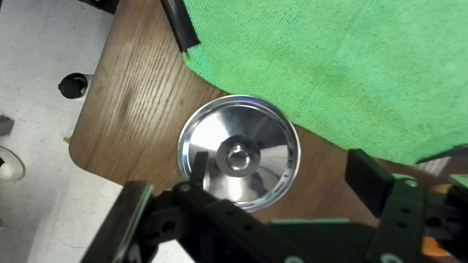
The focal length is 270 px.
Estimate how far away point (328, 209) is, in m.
0.222
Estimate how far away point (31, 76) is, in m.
0.864
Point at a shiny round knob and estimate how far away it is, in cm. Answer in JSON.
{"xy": [238, 155], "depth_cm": 21.2}
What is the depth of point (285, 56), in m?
0.197
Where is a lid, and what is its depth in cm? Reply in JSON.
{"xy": [238, 129], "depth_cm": 20.8}
